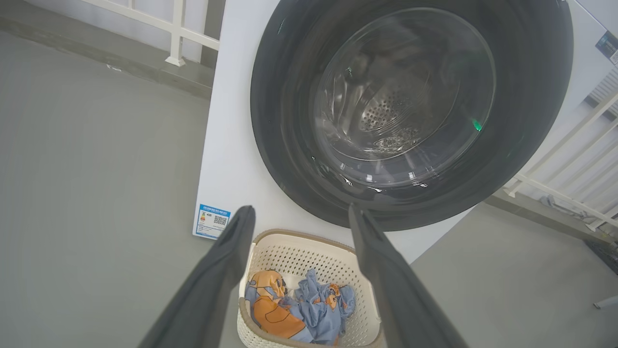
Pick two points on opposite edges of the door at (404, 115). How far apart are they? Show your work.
True size ~ 46.2 cm
Edge pixels: (250, 115), (557, 115)
Apparent size = 557 - 250 = 307 px
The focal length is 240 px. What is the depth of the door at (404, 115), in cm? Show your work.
Depth = focal length * true size / apparent size = 240 * 46.2 / 307 = 36.1 cm
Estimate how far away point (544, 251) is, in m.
1.262
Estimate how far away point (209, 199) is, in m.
0.491
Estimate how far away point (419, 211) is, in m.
0.468
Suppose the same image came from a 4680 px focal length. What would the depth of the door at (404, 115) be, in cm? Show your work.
Depth = focal length * true size / apparent size = 4680 * 46.2 / 307 = 704.3 cm
